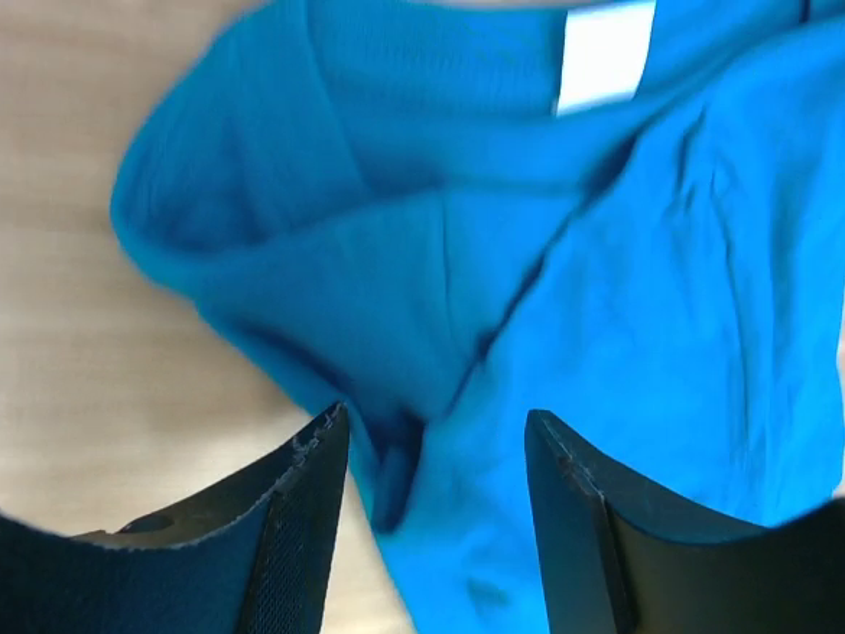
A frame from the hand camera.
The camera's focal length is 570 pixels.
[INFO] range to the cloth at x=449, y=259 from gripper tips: 4.4 cm
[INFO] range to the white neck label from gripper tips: 10.8 cm
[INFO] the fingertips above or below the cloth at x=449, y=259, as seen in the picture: below
